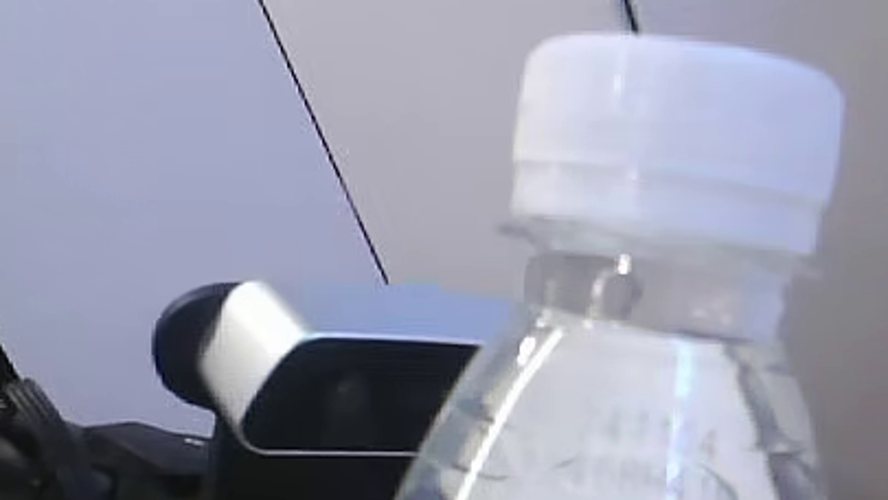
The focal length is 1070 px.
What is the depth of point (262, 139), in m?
1.245
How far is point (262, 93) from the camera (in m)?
1.226
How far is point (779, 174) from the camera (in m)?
0.097
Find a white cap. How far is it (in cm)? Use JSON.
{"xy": [678, 139], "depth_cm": 9.4}
